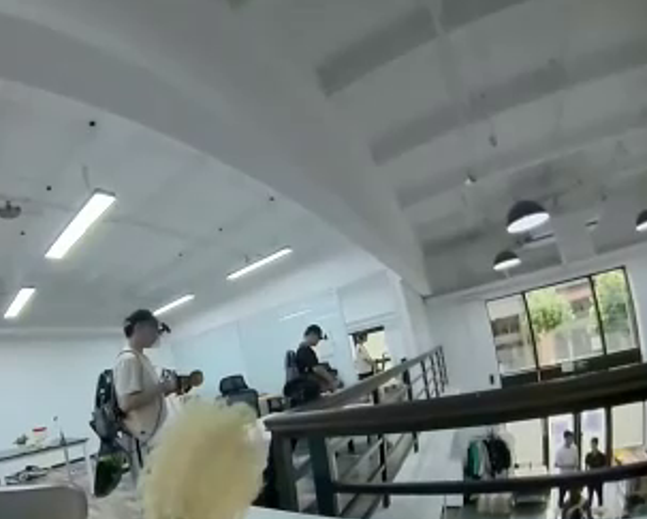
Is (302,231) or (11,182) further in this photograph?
(302,231)

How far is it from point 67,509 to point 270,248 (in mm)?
5742

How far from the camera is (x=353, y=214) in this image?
104.75 inches

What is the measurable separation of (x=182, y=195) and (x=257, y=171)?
2834 mm

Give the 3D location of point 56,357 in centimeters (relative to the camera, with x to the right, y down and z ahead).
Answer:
(-456.0, 150.0, 416.4)

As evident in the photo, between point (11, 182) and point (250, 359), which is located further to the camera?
point (250, 359)

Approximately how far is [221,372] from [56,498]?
6.004 meters

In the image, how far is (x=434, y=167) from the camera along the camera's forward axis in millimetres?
5013

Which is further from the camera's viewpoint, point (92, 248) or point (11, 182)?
point (92, 248)

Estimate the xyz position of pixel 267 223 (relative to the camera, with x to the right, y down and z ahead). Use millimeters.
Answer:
(-856, -600, 5438)

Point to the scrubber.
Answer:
[195,464]

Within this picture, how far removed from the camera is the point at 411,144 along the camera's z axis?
14.449ft

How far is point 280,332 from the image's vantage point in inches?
219.86

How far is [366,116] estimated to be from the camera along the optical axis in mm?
3838

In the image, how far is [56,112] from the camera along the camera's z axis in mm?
2208

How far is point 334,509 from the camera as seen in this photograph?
851 mm

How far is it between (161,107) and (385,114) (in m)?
3.249

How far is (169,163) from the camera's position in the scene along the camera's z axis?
3498 mm
